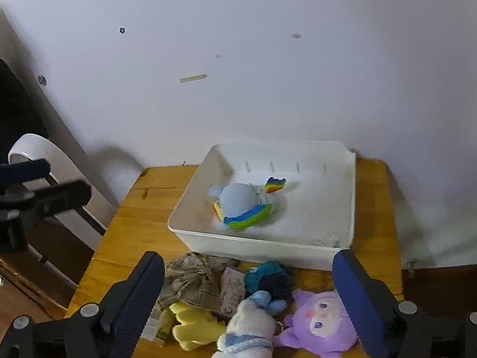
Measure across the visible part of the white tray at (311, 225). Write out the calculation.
Physical size ≈ 32.2 cm
Edge pixels: (184, 192), (354, 208)
Size in the image = sqrt((354 - 184)^2 + (208 - 192)^2) = 171 px
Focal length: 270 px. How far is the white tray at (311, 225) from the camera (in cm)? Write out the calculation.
Distance from the camera = focal length * physical size / size in the image = 270 * 32.2 / 171 = 50.8 cm
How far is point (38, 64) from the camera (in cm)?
55.3
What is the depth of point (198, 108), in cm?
59.3
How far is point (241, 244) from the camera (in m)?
0.399
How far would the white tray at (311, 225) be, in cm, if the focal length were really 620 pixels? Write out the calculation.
Distance from the camera = focal length * physical size / size in the image = 620 * 32.2 / 171 = 116.7 cm
